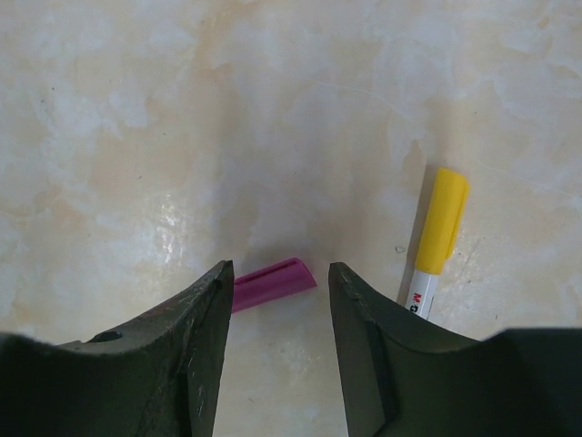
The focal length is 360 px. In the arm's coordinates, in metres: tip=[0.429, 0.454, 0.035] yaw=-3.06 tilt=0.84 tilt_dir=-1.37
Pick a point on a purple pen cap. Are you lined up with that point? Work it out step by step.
Purple pen cap: at (287, 278)
Spot straight below the gripper: (283, 268)
Gap right in the image ~ 0.002 m
Gap up in the image ~ -0.004 m
Image right, in the arm's axes = (cos(yaw), sin(yaw)) = (cos(-3.06), sin(-3.06)) = (-0.997, -0.082)
Image up, in the arm's axes = (-sin(yaw), cos(yaw)) = (0.082, -0.997)
Move = gap right * image right + gap up * image up = 0.002 * (-0.997, -0.082) + (-0.004) * (0.082, -0.997) = (-0.002, 0.004) m
Target = tip + move = (0.429, 0.454) + (-0.002, 0.004) = (0.427, 0.458) m
Length of the move = sqrt((-0.002)**2 + 0.004**2) = 0.004 m
Lined up (within 0.02 m)? 0.004 < 0.02, so yes
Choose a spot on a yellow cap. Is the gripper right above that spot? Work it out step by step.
Yellow cap: at (451, 186)
Spot straight below the gripper: (283, 268)
Gap right in the image ~ 0.067 m
Gap up in the image ~ 0.035 m
Image right, in the arm's axes = (cos(yaw), sin(yaw)) = (cos(-3.06), sin(-3.06)) = (-0.997, -0.082)
Image up, in the arm's axes = (-sin(yaw), cos(yaw)) = (0.082, -0.997)
Move = gap right * image right + gap up * image up = 0.067 * (-0.997, -0.082) + 0.035 * (0.082, -0.997) = (-0.064, -0.040) m
Target = tip + move = (0.429, 0.454) + (-0.064, -0.040) = (0.365, 0.414) m
Length of the move = sqrt((-0.064)**2 + (-0.040)**2) = 0.075 m
Lined up (within 0.02 m)? 0.075 >= 0.02, so no
